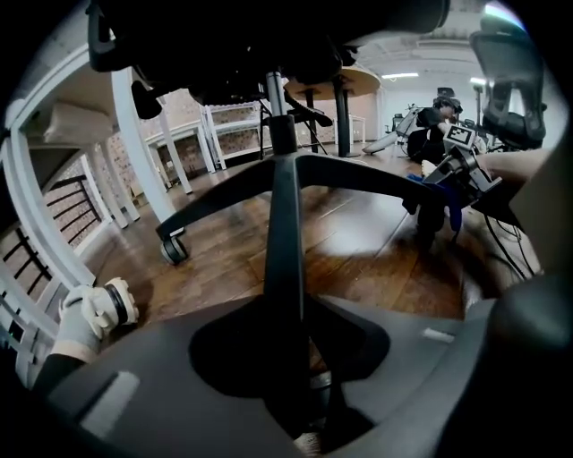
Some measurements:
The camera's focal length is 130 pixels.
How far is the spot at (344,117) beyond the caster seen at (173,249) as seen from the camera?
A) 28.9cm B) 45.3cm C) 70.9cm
C
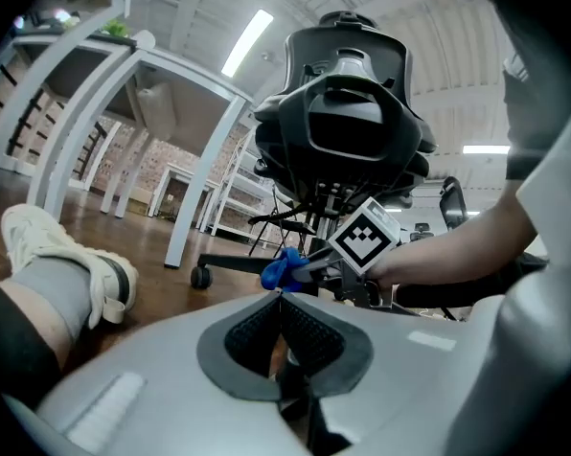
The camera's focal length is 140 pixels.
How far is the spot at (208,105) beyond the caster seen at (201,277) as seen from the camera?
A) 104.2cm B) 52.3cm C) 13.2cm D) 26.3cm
C
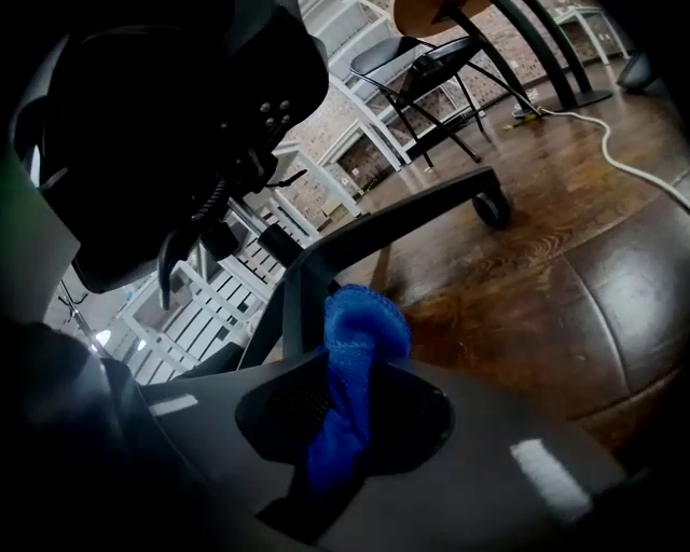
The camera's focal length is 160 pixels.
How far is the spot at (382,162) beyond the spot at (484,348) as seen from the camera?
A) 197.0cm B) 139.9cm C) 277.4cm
A
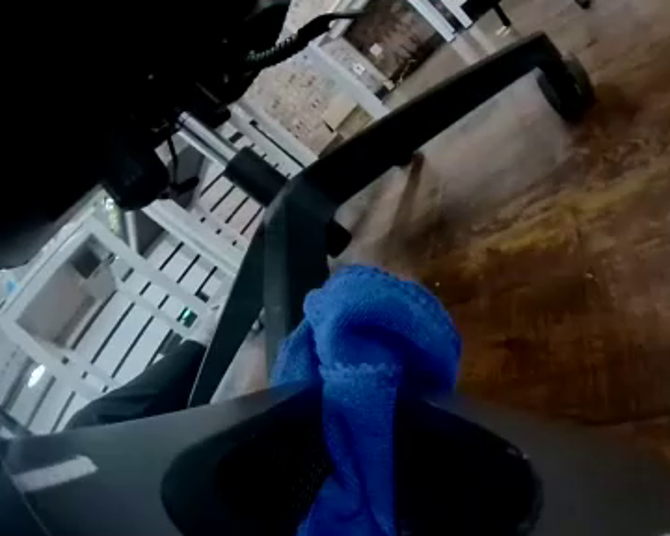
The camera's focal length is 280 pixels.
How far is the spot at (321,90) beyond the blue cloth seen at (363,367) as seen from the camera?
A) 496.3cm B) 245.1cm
B
